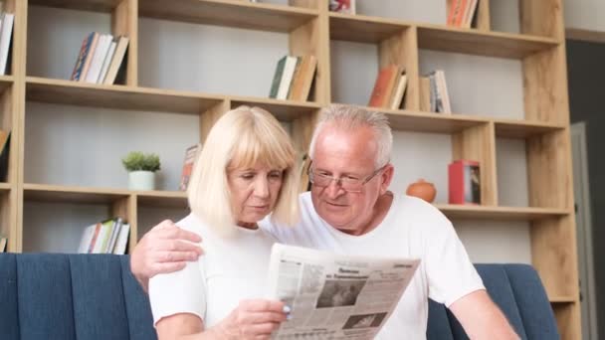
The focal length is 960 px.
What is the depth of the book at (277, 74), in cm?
399.2
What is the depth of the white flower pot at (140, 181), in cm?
365.8
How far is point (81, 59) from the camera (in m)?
3.62
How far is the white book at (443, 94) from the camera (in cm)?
425.4
